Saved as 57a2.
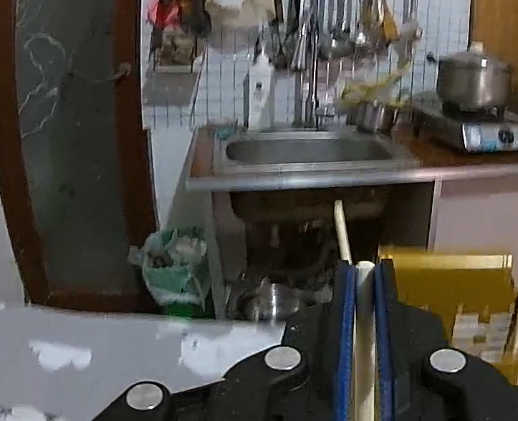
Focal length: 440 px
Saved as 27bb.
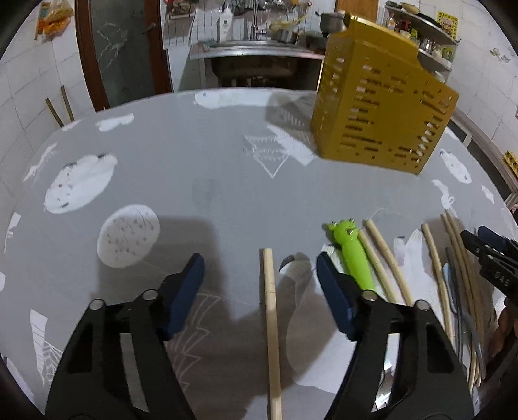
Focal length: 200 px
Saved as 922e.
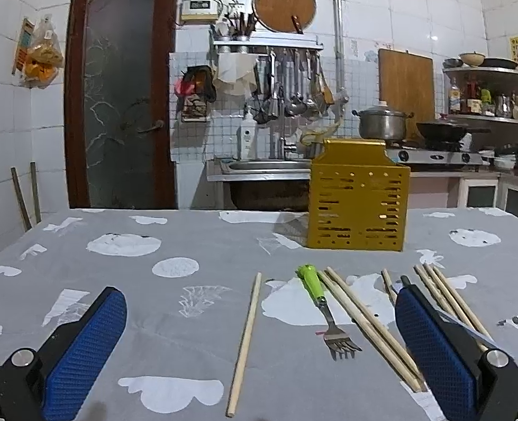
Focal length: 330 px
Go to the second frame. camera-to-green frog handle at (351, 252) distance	0.13 m
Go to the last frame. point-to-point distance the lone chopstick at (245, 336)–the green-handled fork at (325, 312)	0.09 m
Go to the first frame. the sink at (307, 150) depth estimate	1.23 m
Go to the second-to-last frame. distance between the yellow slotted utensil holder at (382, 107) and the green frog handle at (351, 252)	0.14 m
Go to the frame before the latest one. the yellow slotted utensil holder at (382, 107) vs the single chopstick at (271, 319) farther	the yellow slotted utensil holder
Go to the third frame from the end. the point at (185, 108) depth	1.49 m
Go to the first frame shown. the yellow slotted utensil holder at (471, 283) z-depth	0.30 m
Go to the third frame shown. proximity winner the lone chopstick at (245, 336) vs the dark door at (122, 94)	the lone chopstick
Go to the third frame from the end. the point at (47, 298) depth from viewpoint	1.72 m
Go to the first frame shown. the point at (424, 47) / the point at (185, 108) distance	0.89 m
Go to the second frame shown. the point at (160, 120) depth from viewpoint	0.23 m
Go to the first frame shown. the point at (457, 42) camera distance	1.47 m
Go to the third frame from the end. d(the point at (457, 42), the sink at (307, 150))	0.80 m
